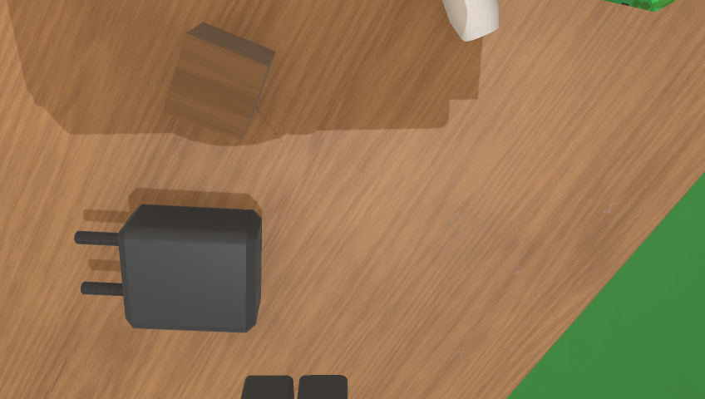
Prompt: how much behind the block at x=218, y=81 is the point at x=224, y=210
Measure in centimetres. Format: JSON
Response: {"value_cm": 3.4}

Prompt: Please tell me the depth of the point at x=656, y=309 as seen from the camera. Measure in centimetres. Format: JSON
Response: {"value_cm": 123.2}

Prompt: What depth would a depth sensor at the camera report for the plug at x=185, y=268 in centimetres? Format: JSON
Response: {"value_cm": 18.6}

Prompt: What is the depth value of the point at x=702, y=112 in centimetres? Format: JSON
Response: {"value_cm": 19.5}

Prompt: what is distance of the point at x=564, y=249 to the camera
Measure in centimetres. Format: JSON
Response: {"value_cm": 21.4}

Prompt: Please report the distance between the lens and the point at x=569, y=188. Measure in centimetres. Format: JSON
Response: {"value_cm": 20.5}

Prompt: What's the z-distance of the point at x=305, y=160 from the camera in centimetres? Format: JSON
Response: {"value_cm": 19.8}

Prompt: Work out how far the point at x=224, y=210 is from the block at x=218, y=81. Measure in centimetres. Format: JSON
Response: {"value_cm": 5.0}

